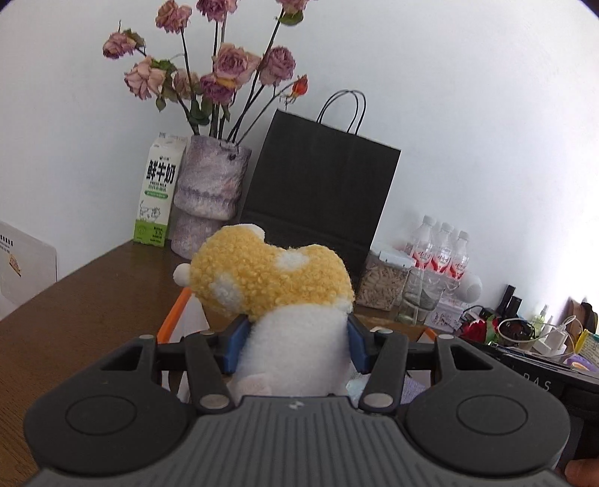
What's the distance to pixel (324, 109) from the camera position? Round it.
21 in.
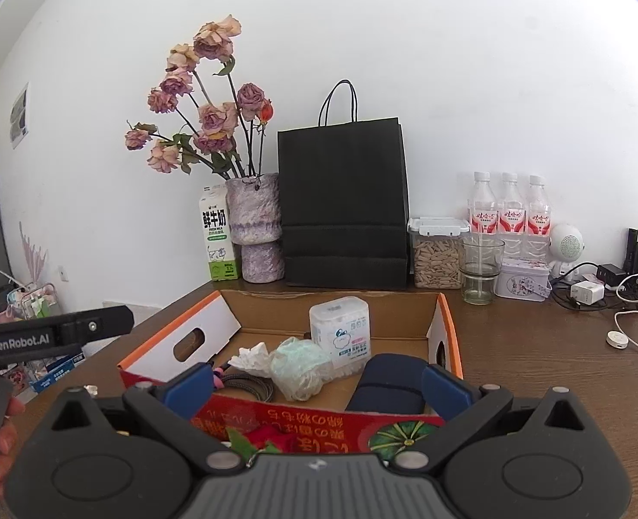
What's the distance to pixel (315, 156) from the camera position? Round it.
24 in.
